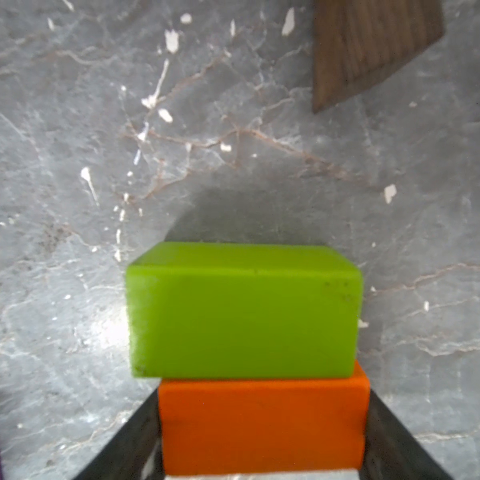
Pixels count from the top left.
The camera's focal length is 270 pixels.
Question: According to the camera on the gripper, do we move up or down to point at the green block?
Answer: up

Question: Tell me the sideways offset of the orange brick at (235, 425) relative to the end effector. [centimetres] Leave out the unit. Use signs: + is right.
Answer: -0.9

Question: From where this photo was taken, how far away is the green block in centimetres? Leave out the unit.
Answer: 6.6

